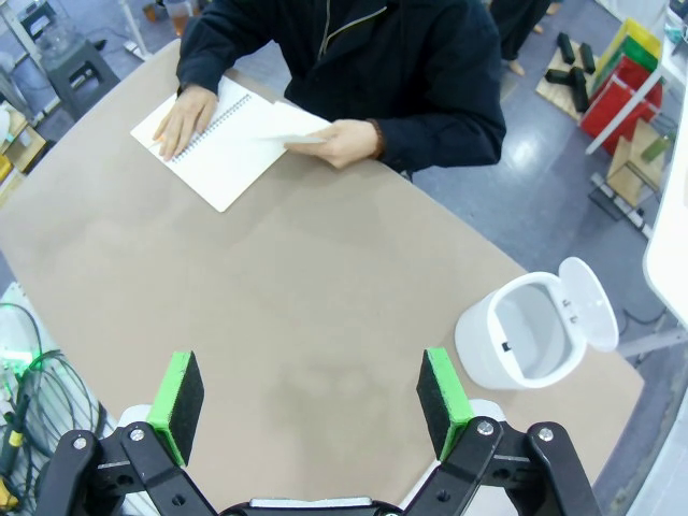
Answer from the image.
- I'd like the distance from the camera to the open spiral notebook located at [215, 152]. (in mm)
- 633 millimeters
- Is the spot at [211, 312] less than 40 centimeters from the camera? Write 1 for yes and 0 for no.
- 0
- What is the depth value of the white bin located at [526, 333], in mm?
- 543 millimeters
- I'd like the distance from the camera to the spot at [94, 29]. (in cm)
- 193.9 centimeters
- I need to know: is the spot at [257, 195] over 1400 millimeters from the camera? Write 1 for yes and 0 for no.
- 0
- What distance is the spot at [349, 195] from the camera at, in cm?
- 61.5 centimeters
